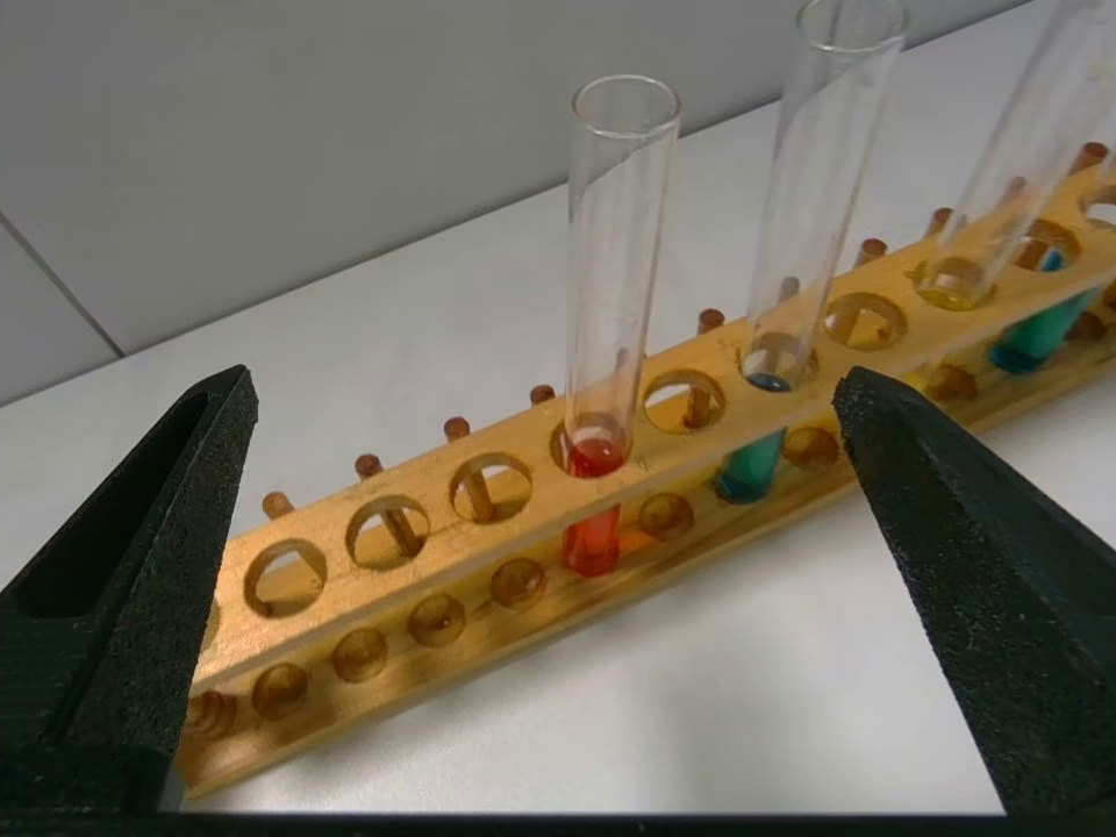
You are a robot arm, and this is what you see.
* **the tube near (x=623, y=106) width across (cm):** 1.7
* **the tube near (x=623, y=106) distance to camera (cm):** 12.6
